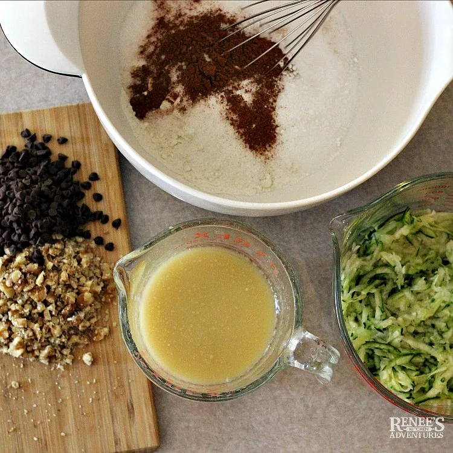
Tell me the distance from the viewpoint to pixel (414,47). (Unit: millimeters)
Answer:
499
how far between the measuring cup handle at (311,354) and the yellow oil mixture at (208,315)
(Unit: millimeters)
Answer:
70
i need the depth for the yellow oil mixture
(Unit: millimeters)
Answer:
485
